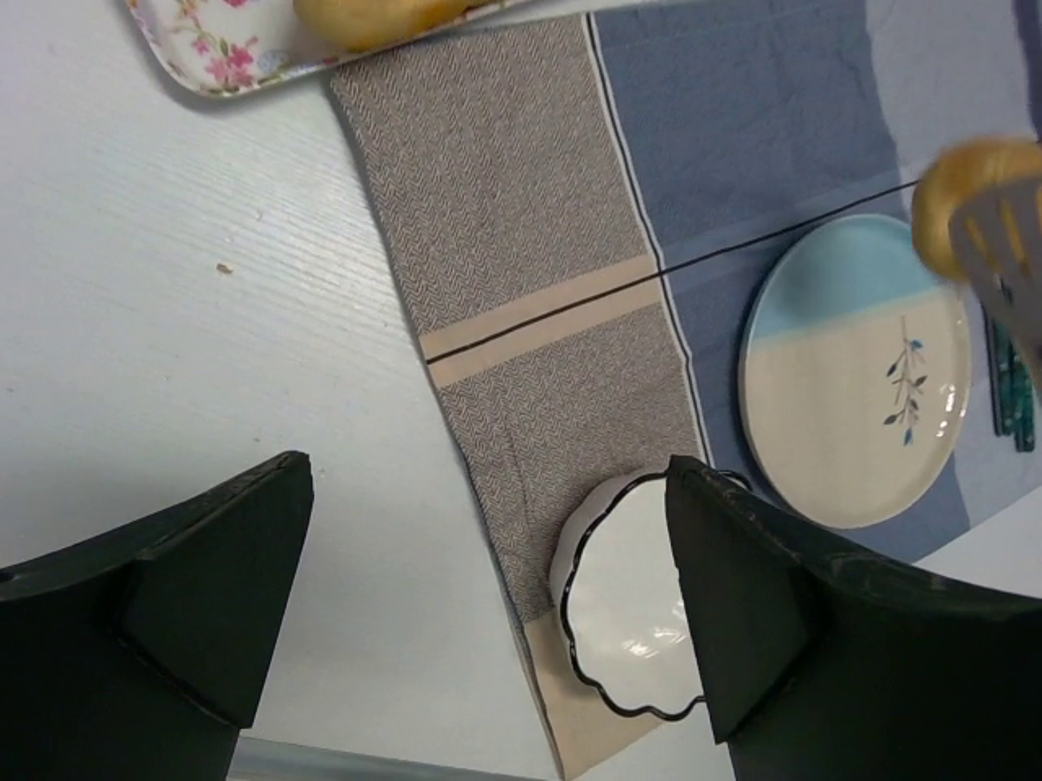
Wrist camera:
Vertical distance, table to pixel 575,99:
0.000 m
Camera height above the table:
0.319 m
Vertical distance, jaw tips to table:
0.180 m
